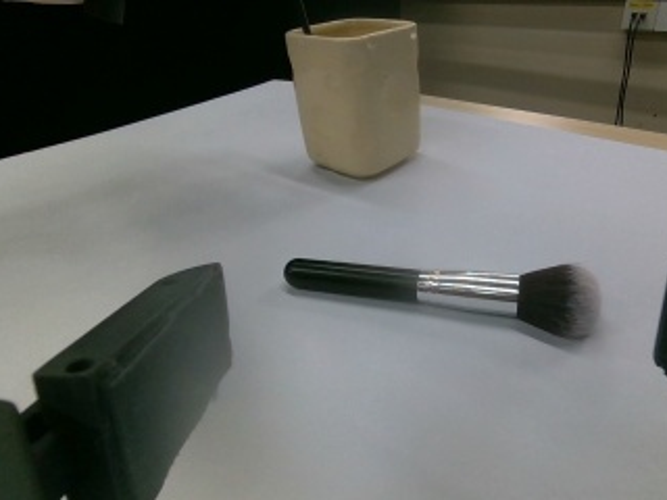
When the brush at (x=547, y=296) and the cup at (x=355, y=57) are compared by distance to the camera, the closer is the brush.
The distance from the brush at (x=547, y=296) to the cup at (x=355, y=57) is 8 inches.
End to end, the silver ferrule at (x=453, y=288) spans about 2 inches.
Looking through the camera, the handle at (x=344, y=278) is about 10 inches away.
The z-distance from the camera to the silver ferrule at (x=453, y=288) is 9 inches.
